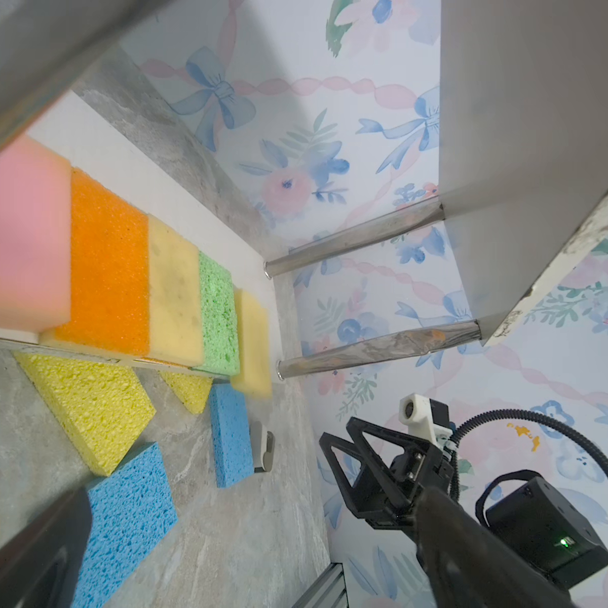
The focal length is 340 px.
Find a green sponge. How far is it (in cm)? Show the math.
Pixel: (221, 351)
Edge pixels: (217, 373), (221, 266)
Span in the image = √((221 − 217)² + (373 − 266)²) = 107 px
Actual span ≈ 11.3 cm
Depth = focal length × actual span ÷ span in the image = 340 × 11.3 ÷ 107 = 35.9 cm
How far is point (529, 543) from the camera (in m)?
0.294
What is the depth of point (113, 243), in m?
0.244
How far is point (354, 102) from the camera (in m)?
0.596
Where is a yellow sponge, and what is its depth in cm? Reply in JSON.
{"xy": [96, 397], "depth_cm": 28.3}
